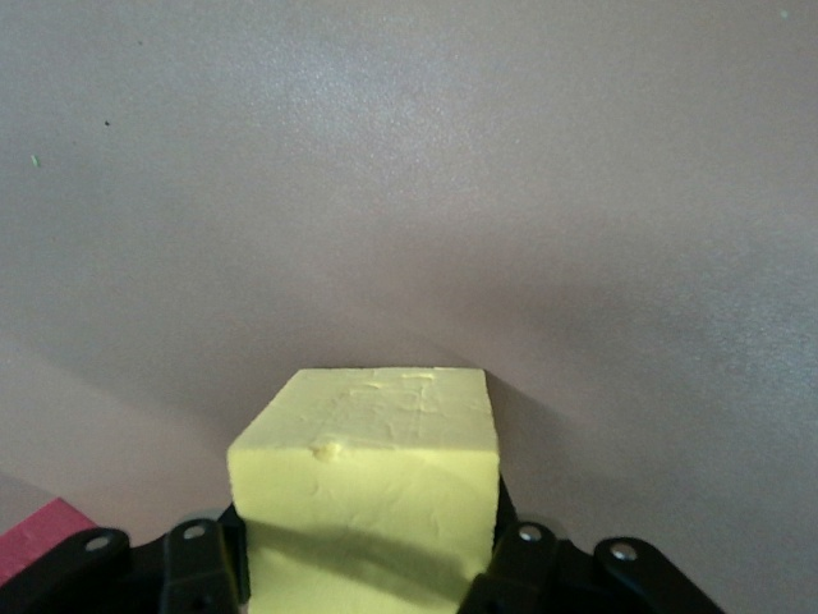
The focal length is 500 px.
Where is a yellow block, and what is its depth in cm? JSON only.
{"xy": [364, 473], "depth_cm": 11.6}
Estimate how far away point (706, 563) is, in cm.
16.6
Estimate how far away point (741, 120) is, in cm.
13.7
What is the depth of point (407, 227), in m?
0.160
